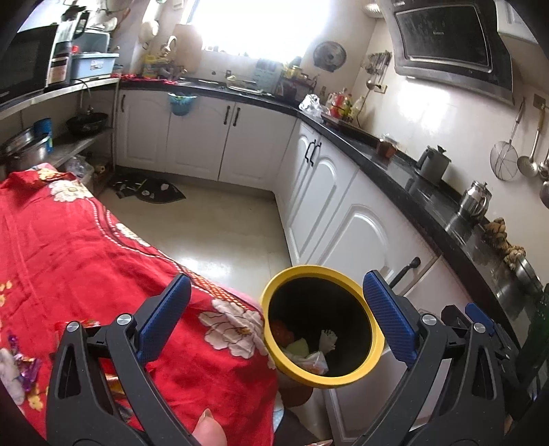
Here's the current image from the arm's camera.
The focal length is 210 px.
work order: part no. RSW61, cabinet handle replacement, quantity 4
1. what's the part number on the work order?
the part number is RSW61.
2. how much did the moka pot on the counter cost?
i can't tell its price from the photo.
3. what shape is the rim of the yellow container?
round, like a circle
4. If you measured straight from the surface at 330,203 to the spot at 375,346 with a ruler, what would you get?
54.4cm.
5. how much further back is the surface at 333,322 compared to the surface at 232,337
24.5cm.
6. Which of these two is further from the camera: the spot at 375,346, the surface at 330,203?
The surface at 330,203.
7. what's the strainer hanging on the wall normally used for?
straining or sifting food
